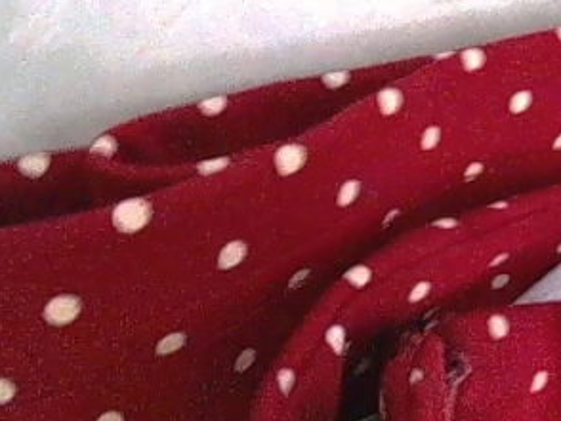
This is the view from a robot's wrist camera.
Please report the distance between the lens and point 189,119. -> 92 millimetres
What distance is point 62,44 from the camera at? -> 88 millimetres
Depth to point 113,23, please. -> 90 millimetres
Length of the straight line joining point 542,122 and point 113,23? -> 56 millimetres
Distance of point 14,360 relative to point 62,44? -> 35 millimetres
